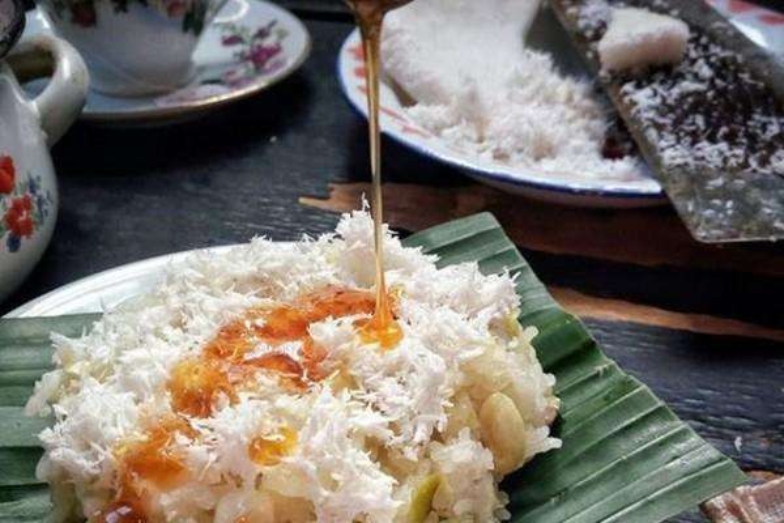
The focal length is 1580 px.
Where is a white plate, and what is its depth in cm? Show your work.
Pixel: (102, 288)
Endpoints: (5, 317), (230, 246)
Size in pixels = √((230 - 5)² + (317 - 246)²) = 236 px
Physical size ≈ 8.5 cm
Distance from the camera = focal length × physical size / size in pixels = 1580 × 8.5 / 236 = 56.9 cm
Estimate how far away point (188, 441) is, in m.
0.460
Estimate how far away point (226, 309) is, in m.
0.502
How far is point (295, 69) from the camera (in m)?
0.748
